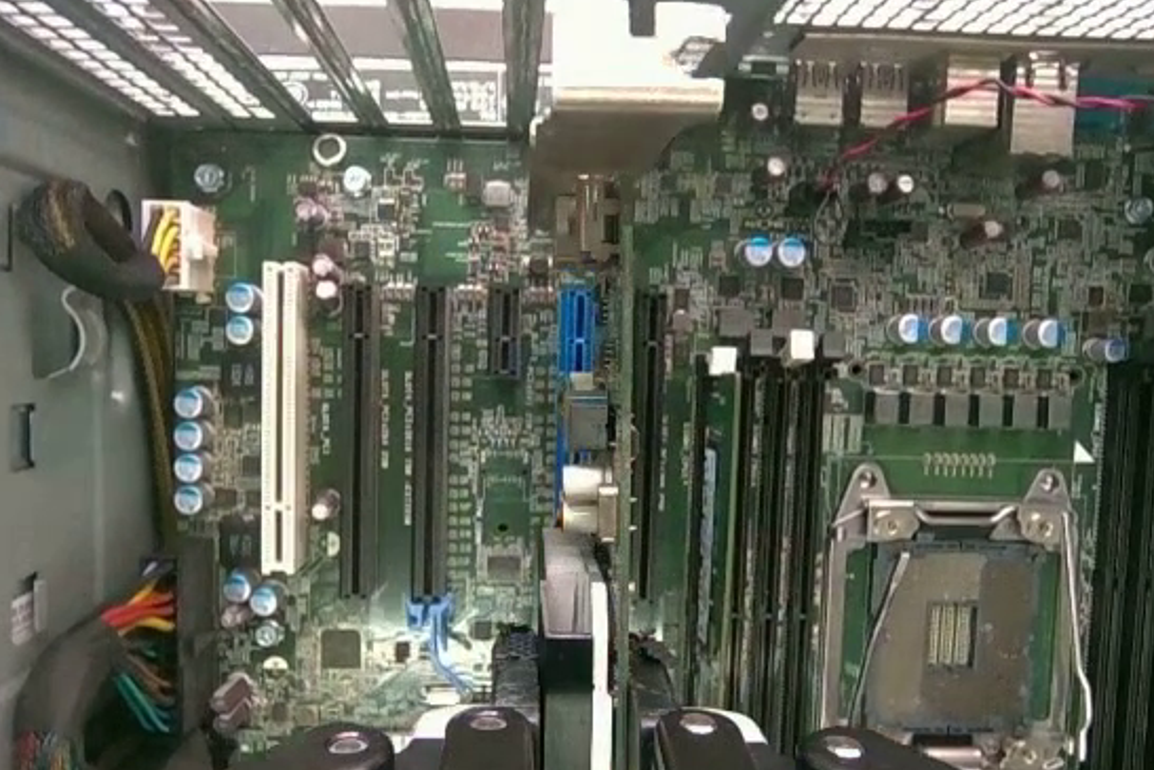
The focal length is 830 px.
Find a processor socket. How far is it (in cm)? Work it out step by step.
Position in the image: (963, 621)
Opposite edges: (826, 611), (1077, 620)
Span in the image = sqrt((1077 - 826)^2 + (620 - 611)^2) = 251 px
Real span: about 7.8 cm
Depth = focal length * real span / span in the image = 830 * 7.8 / 251 = 25.8 cm
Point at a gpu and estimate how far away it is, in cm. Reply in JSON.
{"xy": [574, 697], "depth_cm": 13.0}
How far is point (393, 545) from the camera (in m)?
0.242
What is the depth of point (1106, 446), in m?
0.247
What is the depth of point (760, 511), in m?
0.244
